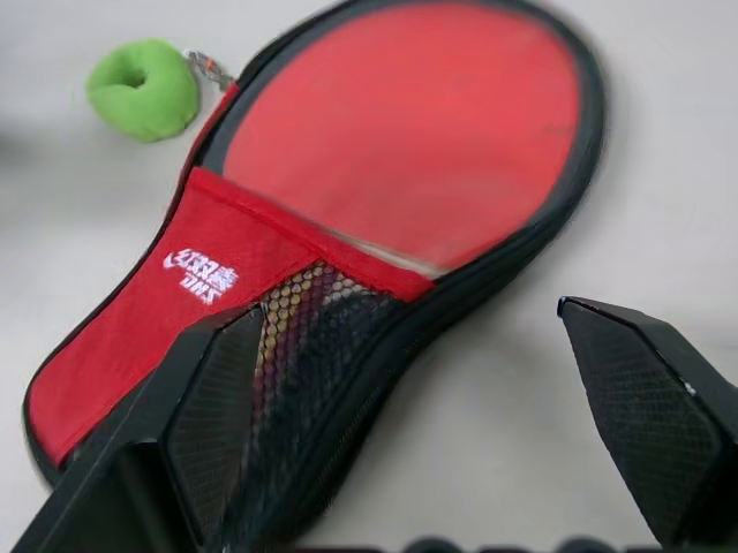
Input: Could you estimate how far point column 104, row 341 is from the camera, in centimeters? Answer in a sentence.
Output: The depth is 17.3 centimeters.
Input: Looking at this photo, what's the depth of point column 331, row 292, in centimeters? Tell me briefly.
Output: Estimated at 15.8 centimeters.
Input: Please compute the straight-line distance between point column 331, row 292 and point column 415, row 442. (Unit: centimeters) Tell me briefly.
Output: approx 5.8 centimeters
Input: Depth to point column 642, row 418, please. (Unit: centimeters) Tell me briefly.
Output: 7.3 centimeters.
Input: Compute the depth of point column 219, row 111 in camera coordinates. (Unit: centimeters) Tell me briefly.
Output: 22.8 centimeters, roughly.
